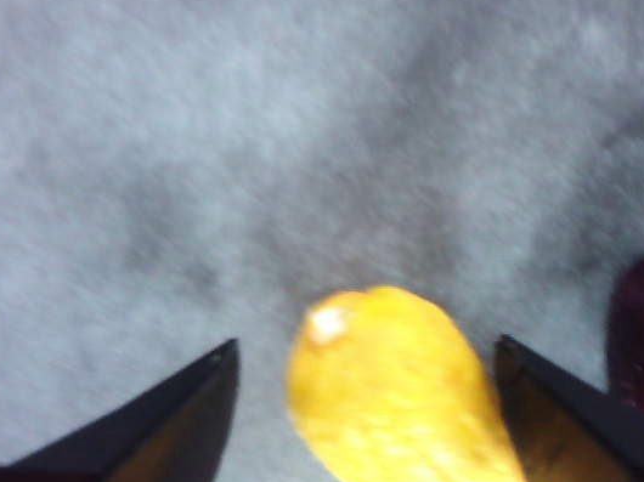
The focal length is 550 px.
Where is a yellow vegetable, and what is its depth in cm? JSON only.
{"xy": [395, 402], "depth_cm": 11.4}
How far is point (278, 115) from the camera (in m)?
0.138
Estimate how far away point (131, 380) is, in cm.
14.9
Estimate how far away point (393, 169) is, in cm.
14.5
